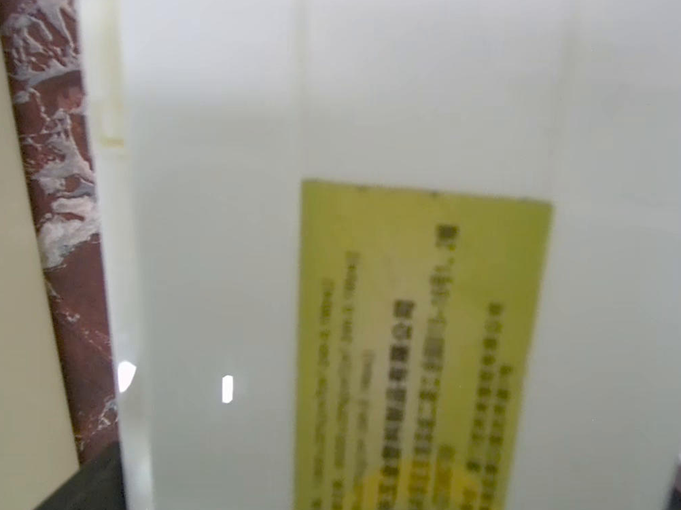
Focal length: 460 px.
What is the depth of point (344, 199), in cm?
5.8
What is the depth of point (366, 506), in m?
0.068
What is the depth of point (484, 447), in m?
0.064
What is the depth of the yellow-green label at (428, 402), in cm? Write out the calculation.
Actual span ≈ 3.1 cm
Opposite edges: (297, 398), (519, 405)
Span in the image = √((519 - 297)² + (405 - 398)²) = 222 px
Distance = focal length · actual span / span in the image = 460 · 3.1 / 222 = 6.4 cm
